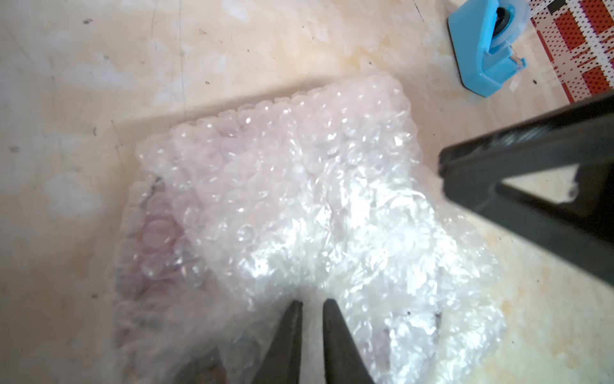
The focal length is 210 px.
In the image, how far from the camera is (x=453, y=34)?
25.1 cm

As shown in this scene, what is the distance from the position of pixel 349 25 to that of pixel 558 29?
1.726ft

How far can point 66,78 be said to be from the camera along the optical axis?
0.096 meters

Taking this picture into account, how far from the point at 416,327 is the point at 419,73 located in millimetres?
206

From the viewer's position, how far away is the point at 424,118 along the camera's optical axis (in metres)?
0.195

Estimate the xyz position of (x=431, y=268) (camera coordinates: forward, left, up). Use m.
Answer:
(0.112, -0.064, -0.038)

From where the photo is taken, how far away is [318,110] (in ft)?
0.334

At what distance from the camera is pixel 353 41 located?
0.179 meters

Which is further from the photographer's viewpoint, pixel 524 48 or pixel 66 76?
pixel 524 48

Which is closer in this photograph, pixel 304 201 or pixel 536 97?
pixel 304 201

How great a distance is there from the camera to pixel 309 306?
92mm

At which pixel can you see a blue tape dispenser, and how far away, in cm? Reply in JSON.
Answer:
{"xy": [484, 46], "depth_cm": 22.8}

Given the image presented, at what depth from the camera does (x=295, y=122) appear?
0.323ft

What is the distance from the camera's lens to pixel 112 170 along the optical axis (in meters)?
0.095

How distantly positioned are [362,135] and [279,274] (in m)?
0.070

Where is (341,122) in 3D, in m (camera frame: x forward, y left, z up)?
(0.101, -0.016, 0.030)

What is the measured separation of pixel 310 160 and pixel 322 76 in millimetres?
89

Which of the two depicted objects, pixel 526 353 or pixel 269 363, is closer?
pixel 269 363
